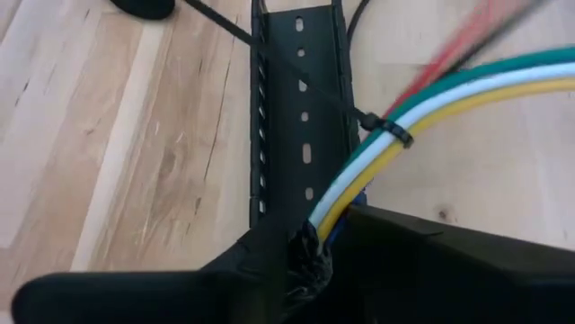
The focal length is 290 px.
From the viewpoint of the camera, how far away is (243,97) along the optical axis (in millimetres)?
201

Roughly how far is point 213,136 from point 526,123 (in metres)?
0.190

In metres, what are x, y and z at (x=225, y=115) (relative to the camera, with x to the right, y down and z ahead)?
(-0.043, -0.033, 0.198)

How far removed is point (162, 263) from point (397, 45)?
0.669 feet

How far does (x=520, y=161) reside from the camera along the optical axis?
0.532 feet

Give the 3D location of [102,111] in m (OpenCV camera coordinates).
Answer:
(-0.138, -0.039, 0.215)

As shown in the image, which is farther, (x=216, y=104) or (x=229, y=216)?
(x=216, y=104)

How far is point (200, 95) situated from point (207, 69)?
0.86 inches

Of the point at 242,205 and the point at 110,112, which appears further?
the point at 110,112

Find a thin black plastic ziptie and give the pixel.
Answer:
(387, 128)

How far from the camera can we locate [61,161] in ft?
0.672

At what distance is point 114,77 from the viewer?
0.733 ft

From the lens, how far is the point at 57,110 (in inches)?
8.71

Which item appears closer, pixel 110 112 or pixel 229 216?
pixel 229 216

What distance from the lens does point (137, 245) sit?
0.176m

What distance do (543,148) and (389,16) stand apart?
0.418ft

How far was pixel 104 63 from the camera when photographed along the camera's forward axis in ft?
0.753

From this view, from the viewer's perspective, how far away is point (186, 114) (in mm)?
203
